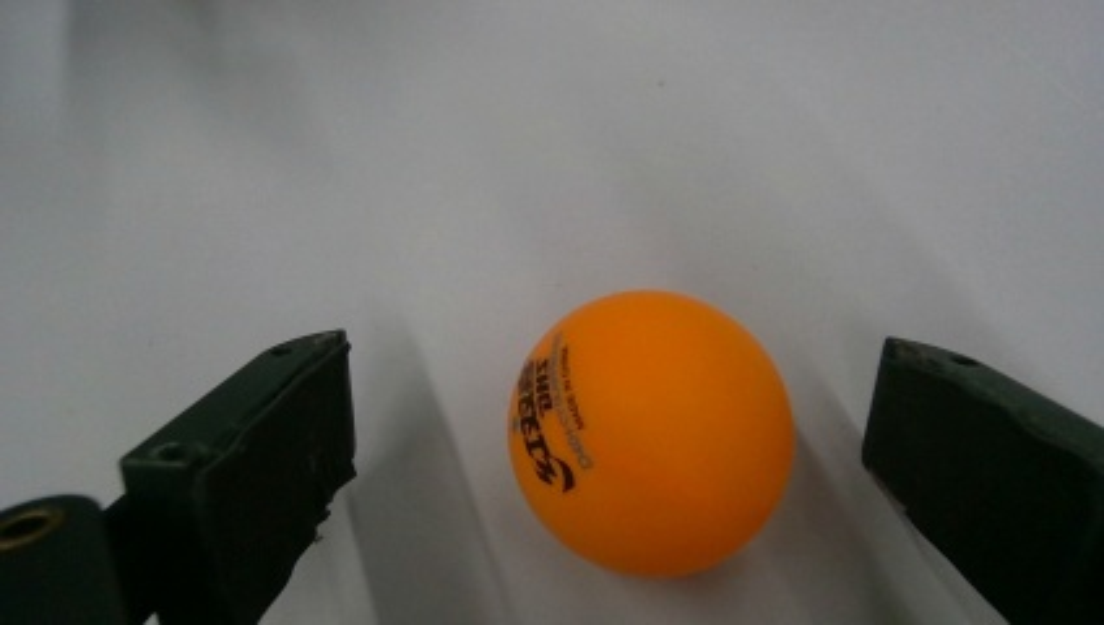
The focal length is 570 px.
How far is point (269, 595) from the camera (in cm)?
6.3
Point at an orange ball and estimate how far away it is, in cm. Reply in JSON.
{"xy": [654, 423], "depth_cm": 6.6}
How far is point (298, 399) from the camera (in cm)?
6.7
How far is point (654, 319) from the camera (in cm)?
7.5
